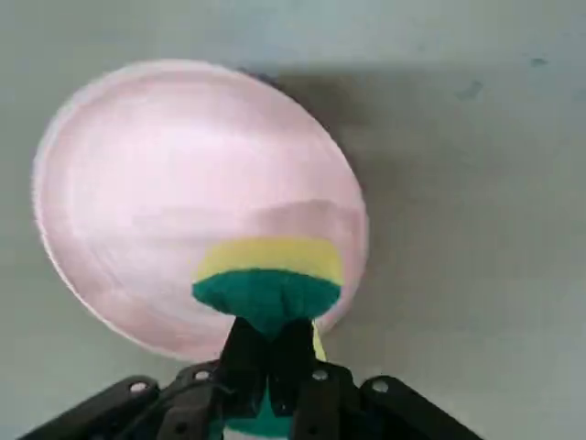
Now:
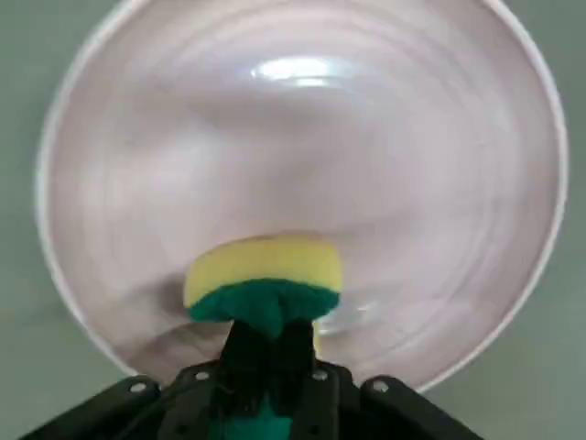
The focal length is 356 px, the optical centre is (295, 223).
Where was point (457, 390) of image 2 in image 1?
hidden
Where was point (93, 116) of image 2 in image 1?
[78, 125]
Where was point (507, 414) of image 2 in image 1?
hidden
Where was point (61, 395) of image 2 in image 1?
[25, 290]
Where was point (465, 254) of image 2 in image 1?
hidden
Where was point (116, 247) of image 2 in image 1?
[78, 204]
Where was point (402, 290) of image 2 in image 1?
hidden
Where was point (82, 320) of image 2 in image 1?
[45, 243]
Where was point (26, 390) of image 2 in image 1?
[3, 280]
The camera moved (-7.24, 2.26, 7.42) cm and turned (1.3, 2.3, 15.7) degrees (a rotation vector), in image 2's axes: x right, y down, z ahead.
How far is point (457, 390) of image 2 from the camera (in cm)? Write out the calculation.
Same point in image 1: hidden, so can't triangulate
Depth by eye ≈ 21.5 cm
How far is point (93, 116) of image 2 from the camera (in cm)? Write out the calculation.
Same point in image 1: (78, 125)
Lens distortion: small
With the camera's turn undone = (78, 125) rotated by (-1.3, -2.3, -15.7) degrees = (41, 197)
Shift in y = 197 − 116 = 81 px
Pixels from centre = 197 − 223 = -26 px
Depth = (focal length × move down − pixels from centre × move ahead) / shift = (356 × 2.26 − (-26) × 7.42) / 81 = (804.56 − (-192.92)) / 81 = 997.48 / 81 = 12.3 cm
